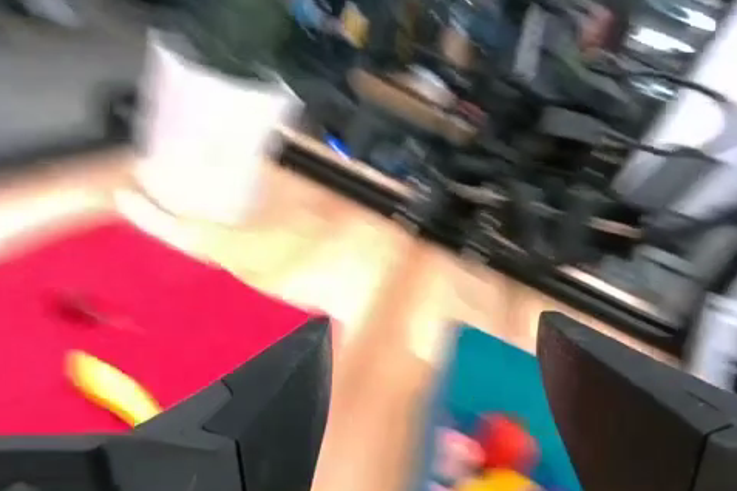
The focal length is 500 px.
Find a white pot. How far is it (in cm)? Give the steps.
Location: (215, 115)
Opposite edges: (141, 114), (269, 163)
Size in the image = √((269 − 141)² + (163 − 114)²) = 137 px
Physical size ≈ 13.0 cm
Distance from the camera = focal length × physical size / size in the image = 500 × 13.0 / 137 = 47.4 cm
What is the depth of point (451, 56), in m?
3.364
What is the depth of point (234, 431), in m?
0.060
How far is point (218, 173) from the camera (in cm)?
49.8
